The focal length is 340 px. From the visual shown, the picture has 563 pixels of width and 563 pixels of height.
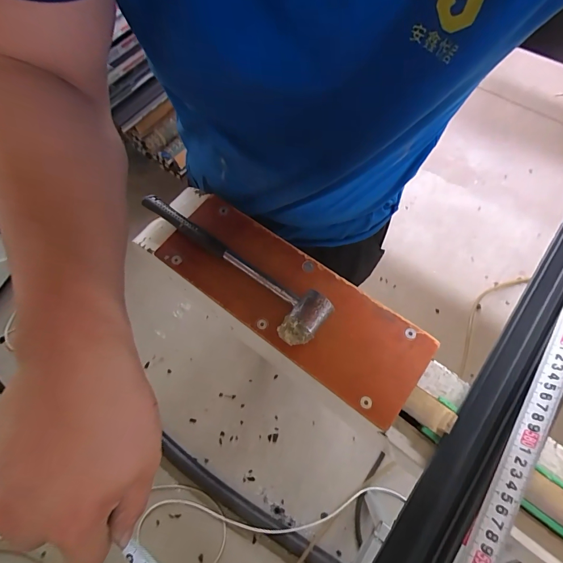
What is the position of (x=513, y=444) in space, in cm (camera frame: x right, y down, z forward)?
(19.3, 13.6, 28.2)

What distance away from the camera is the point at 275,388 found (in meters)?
1.282

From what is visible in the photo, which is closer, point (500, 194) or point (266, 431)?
point (266, 431)

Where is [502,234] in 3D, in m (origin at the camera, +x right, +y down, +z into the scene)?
(0.969, -0.208, 1.485)

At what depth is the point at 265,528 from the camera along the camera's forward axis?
111.4 centimetres

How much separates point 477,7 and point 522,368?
32.7cm

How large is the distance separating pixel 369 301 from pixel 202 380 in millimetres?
1087

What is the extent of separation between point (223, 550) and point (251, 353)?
65.9 centimetres

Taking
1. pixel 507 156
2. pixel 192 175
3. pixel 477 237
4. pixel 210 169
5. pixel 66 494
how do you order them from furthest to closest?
pixel 507 156 → pixel 477 237 → pixel 192 175 → pixel 210 169 → pixel 66 494

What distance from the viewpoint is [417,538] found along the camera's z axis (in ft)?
1.037

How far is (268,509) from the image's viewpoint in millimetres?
1140

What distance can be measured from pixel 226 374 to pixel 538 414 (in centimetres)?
117.1

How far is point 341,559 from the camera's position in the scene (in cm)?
108.9

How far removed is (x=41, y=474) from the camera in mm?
169

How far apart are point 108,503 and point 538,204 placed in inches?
74.85

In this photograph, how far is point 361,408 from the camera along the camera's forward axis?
0.328 m

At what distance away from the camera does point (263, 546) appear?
3.598 ft

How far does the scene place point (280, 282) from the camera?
0.366m

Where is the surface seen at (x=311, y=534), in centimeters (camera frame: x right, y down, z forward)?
(9.6, 82.0, 109.7)

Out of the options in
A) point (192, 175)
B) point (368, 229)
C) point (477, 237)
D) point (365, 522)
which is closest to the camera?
point (368, 229)

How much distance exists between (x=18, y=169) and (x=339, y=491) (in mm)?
1261

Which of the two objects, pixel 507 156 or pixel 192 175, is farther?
pixel 507 156
